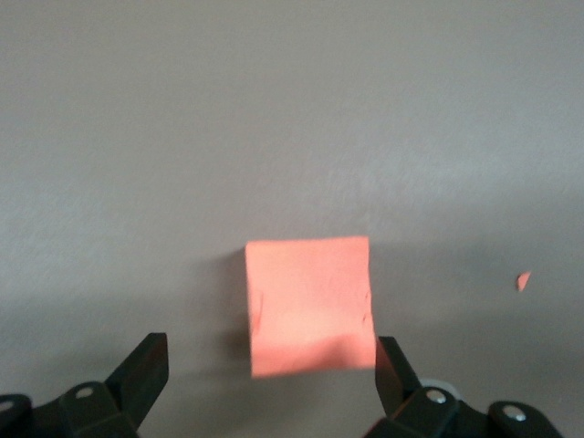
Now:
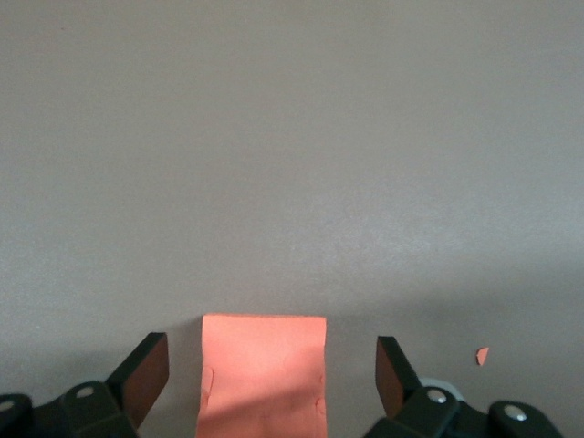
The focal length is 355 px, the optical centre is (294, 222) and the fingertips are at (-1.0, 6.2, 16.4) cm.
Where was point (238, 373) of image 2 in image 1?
[286, 294]
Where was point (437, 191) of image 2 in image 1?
[482, 112]
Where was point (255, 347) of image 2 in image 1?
[300, 269]
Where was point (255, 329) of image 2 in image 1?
[300, 250]
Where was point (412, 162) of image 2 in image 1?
[456, 82]
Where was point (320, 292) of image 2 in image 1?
[359, 219]
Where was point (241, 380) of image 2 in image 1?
[289, 302]
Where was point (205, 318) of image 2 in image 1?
[248, 244]
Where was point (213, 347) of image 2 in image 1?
[259, 270]
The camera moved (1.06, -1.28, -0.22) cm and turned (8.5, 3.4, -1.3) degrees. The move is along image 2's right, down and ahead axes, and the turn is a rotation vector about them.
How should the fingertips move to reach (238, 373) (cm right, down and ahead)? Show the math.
In image 1: (286, 294)
Lens distortion: small
With the camera's turn undone = (286, 294) rotated by (-8.5, -3.4, 1.3) degrees = (262, 351)
Disparity in x = 262 - 238 = 24 px
Pixels from centre = 262 - 294 = -32 px
Depth = (focal length × move right - pixels from centre × move ahead) / disparity = (355 × 1.06 - (-32) × (-0.22)) / 24 = (376.3 - 7.04) / 24 = 369.26 / 24 = 15.4 cm
Right of the camera = (x - centre x) × depth / focal length = (238 - 294) × 15.4 / 355 = -2.4 cm
Down from the camera = (y - centre y) × depth / focal length = (373 - 222) × 15.4 / 355 = 6.6 cm
From the fingertips = (right, down, depth) - fingertips = (-2.4, 6.6, 15.4) - (-1.0, 6.2, 16.4) = (-1.4, 0.4, -1.0) cm
Between the fingers? yes
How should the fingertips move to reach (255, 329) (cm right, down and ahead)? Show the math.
In image 1: (300, 250)
Lens distortion: small
With the camera's turn undone = (300, 250) rotated by (-8.5, -3.4, 1.3) degrees = (278, 304)
Disparity in y = 304 - 329 = -25 px
Pixels from centre = 304 - 222 = 82 px
Depth = (focal length × move down - pixels from centre × move ahead) / disparity = (355 × (-1.28) - 82 × (-0.22)) / (-25) = (-454.4 - (-18.04)) / (-25) = -436.36 / (-25) = 17.5 cm
Right of the camera = (x - centre x) × depth / focal length = (255 - 294) × 17.5 / 355 = -1.9 cm
Down from the camera = (y - centre y) × depth / focal length = (329 - 222) × 17.5 / 355 = 5.3 cm
From the fingertips = (right, down, depth) - fingertips = (-1.9, 5.3, 17.5) - (-1.0, 6.2, 16.4) = (-0.9, -0.9, 1.1) cm
Between the fingers? maybe
